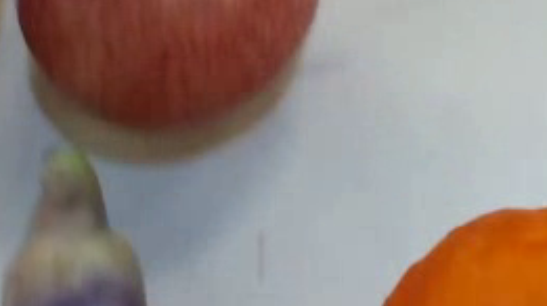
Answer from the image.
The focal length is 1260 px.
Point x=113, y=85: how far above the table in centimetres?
4.2

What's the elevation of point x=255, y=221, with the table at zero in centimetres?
0.0

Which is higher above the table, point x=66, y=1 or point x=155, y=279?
point x=66, y=1

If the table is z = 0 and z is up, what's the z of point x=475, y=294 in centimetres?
13.0

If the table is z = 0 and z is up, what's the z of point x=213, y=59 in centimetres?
4.2

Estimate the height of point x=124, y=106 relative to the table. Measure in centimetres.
3.6

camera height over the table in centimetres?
29.5

